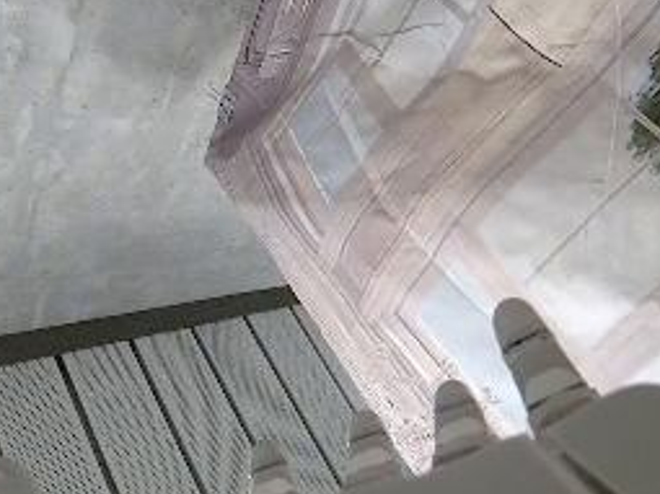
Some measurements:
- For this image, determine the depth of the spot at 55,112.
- 101.9 cm
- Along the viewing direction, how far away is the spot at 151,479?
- 126.8 cm
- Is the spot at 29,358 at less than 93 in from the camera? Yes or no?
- Yes
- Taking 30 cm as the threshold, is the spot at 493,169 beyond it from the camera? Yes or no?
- Yes
